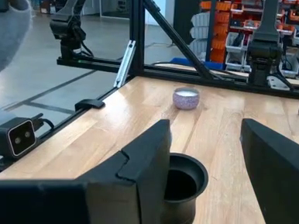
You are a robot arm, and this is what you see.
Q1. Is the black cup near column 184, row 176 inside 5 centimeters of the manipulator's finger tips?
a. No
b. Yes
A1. b

